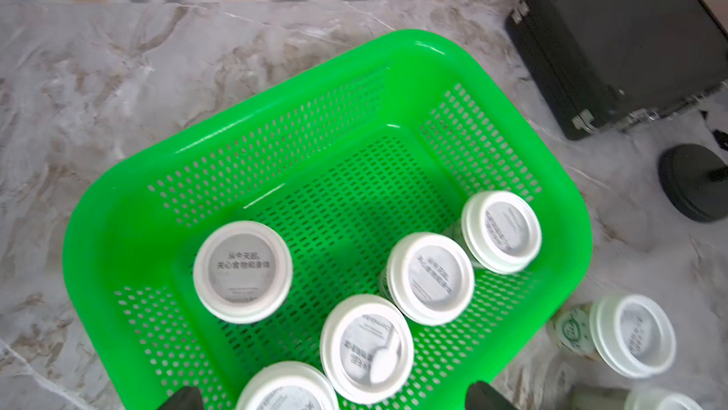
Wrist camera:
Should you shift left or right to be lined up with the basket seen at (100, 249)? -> left
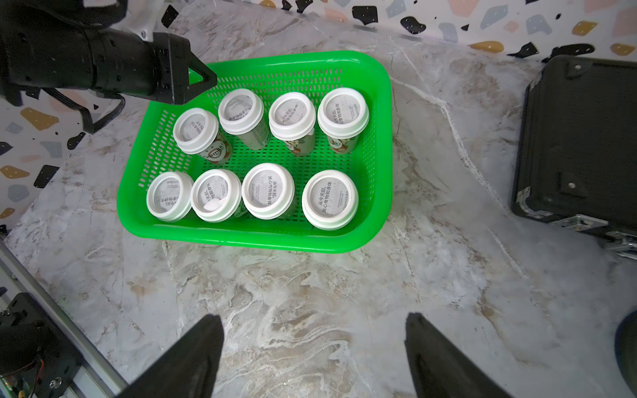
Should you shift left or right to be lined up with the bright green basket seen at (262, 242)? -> left
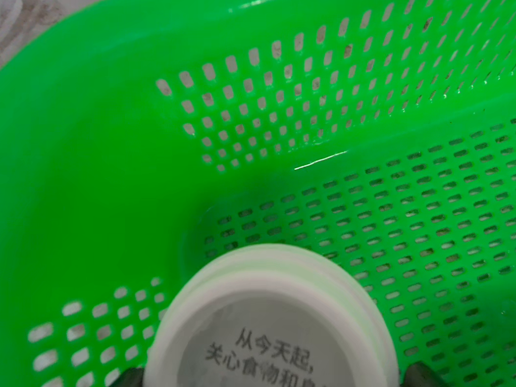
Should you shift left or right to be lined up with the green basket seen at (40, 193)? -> left
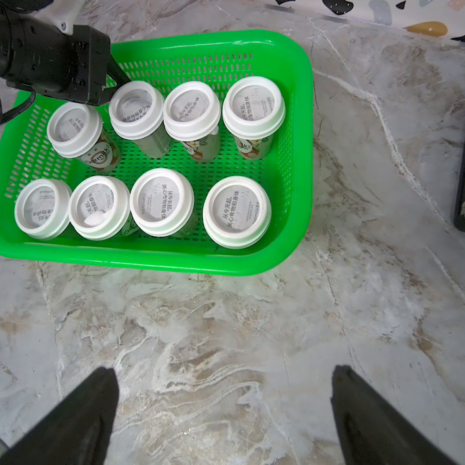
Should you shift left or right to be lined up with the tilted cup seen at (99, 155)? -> left
